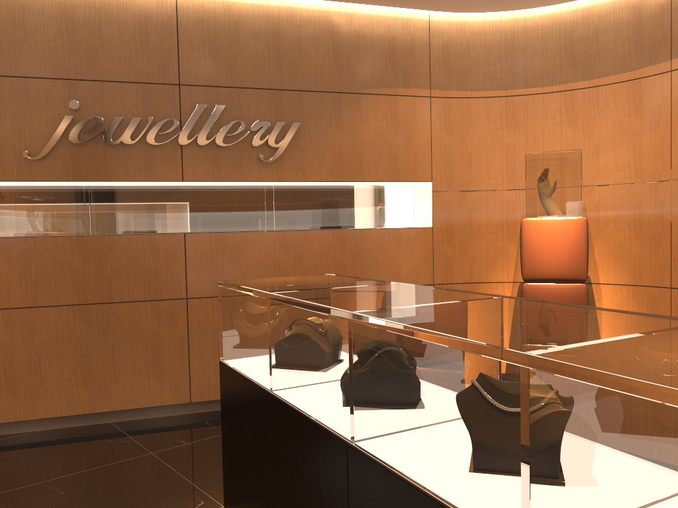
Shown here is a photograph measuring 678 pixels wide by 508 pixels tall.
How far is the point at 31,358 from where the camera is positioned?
430 centimetres

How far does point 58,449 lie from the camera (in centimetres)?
399

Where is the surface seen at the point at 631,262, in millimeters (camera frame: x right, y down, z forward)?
(2396, 68, 4802)

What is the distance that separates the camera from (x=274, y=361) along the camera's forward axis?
215 centimetres

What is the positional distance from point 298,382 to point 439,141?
370cm

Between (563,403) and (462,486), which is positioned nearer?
(563,403)

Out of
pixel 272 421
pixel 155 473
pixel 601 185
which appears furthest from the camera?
pixel 601 185

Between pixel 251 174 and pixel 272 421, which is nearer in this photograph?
pixel 272 421

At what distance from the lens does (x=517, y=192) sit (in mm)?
5252

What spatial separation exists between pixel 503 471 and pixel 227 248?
150 inches

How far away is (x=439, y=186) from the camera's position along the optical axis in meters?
5.24

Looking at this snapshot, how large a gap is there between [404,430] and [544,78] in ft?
14.8

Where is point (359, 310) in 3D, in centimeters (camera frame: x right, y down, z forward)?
(6, 16, 167)

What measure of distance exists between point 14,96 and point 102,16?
864mm

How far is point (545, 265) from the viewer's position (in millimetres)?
4413

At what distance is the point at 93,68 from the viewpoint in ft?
14.3

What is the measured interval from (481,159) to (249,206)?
2128 millimetres

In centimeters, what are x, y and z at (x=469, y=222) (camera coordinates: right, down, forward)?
(117, -28, 530)

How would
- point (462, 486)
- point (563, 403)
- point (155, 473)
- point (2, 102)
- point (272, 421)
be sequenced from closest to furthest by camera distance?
point (563, 403), point (462, 486), point (272, 421), point (155, 473), point (2, 102)

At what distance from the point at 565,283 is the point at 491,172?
1.34 m

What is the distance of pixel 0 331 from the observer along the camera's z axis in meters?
4.23

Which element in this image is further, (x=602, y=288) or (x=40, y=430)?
(x=602, y=288)

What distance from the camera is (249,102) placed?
471 centimetres
